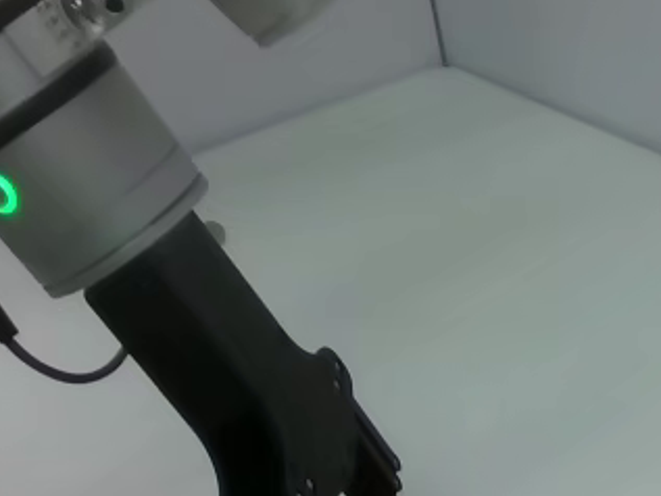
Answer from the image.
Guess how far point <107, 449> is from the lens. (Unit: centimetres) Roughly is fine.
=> 64 cm.
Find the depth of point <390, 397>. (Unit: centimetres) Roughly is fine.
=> 61 cm.
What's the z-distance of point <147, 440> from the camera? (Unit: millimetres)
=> 638 mm.
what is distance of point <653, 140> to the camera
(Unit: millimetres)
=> 776 mm.
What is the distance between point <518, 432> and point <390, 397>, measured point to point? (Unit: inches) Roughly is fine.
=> 3 in.
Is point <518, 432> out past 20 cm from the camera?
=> Yes.
